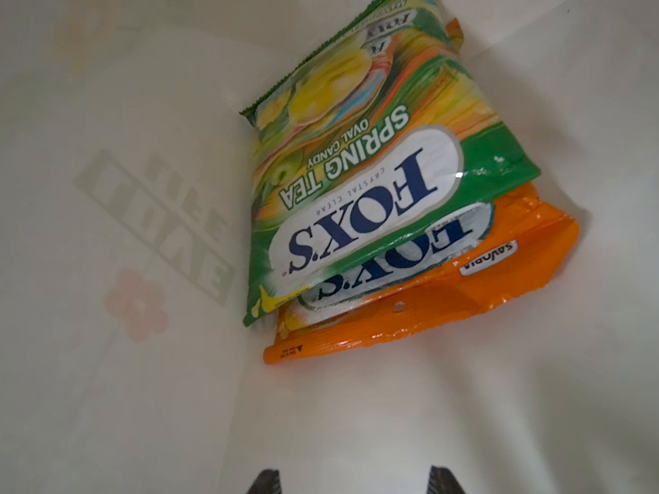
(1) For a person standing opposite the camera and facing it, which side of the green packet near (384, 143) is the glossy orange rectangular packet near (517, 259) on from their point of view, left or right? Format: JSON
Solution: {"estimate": "left"}
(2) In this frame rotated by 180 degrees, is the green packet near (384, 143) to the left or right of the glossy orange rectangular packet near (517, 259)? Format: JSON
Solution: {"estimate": "right"}
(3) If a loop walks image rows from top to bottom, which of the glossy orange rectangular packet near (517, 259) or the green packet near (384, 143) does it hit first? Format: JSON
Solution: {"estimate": "the green packet"}
